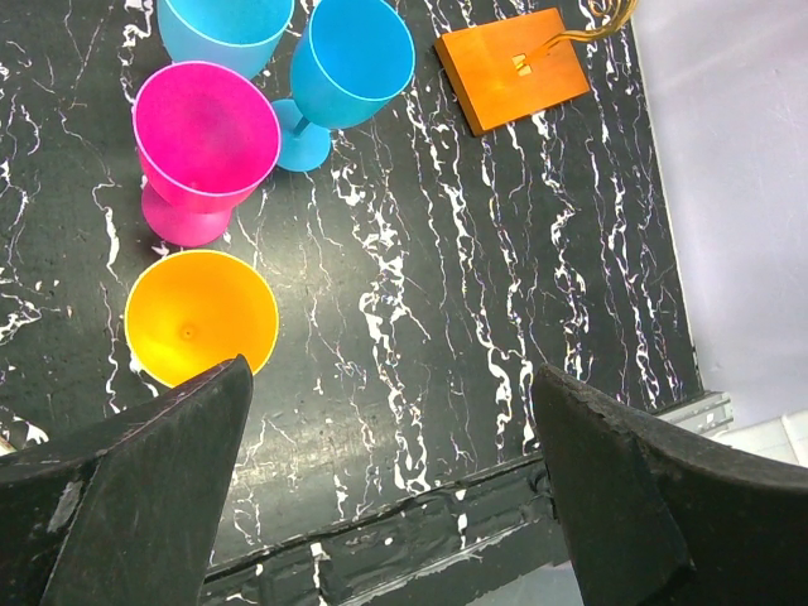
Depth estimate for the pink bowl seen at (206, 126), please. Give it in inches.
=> 13.8in
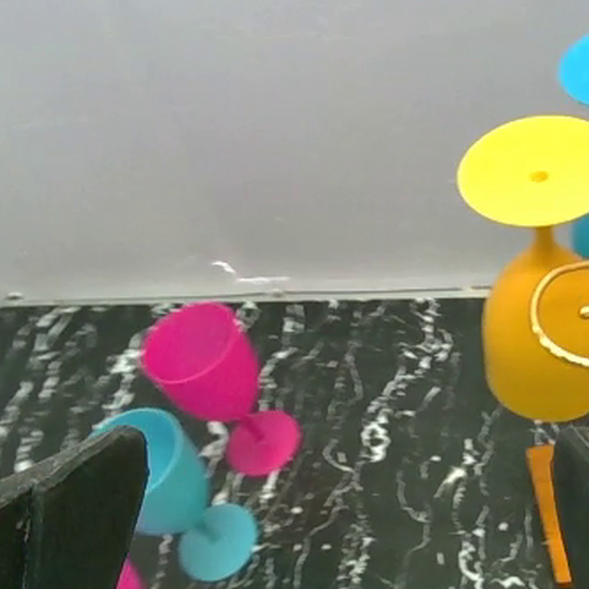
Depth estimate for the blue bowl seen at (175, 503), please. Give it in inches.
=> 20.1in
